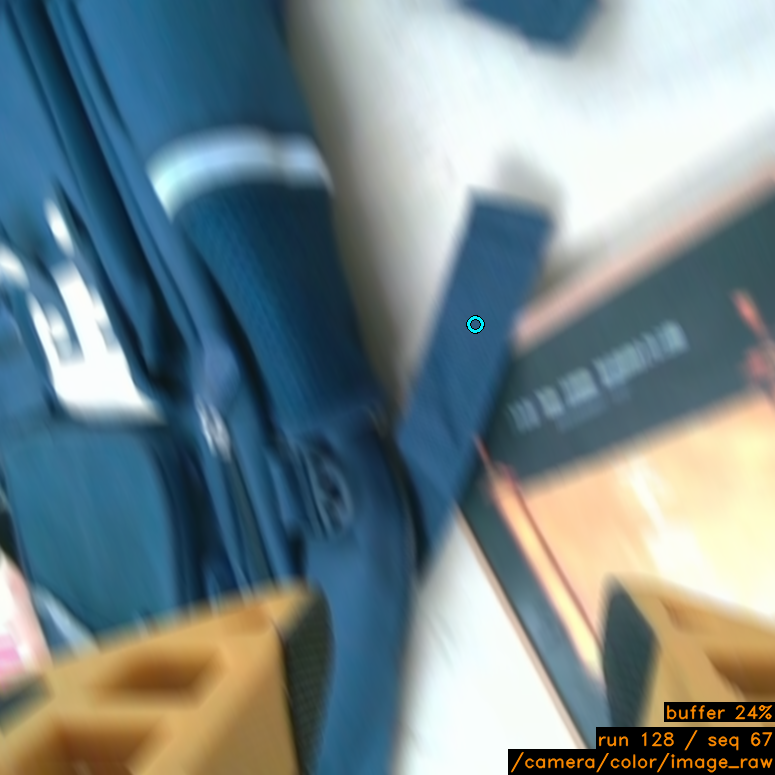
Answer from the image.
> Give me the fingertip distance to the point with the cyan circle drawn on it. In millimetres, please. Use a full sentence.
The Euclidean distance from the gripper fingertips to the point with the cyan circle drawn on it is 97 millimeters.
